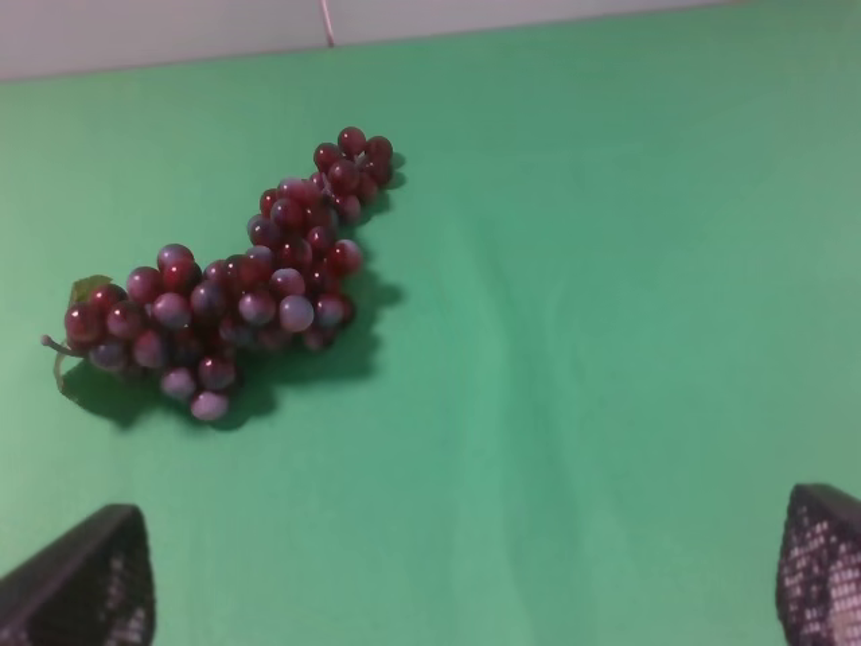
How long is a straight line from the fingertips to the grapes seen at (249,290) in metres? 0.309 m
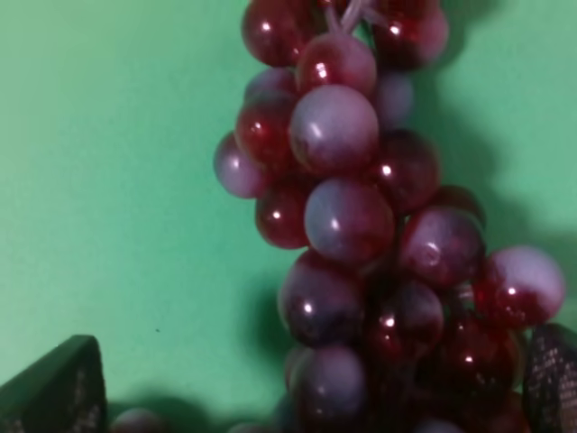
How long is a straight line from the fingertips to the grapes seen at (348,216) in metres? 0.034 m
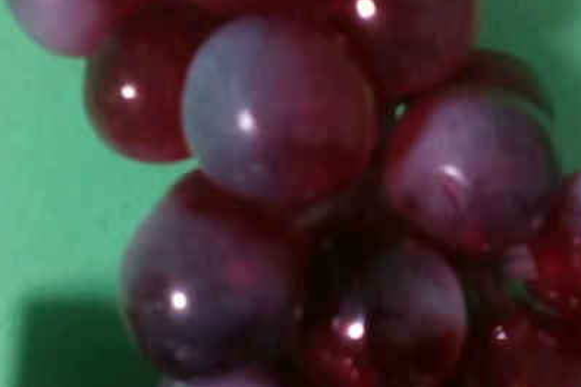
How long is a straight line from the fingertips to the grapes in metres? 0.052 m
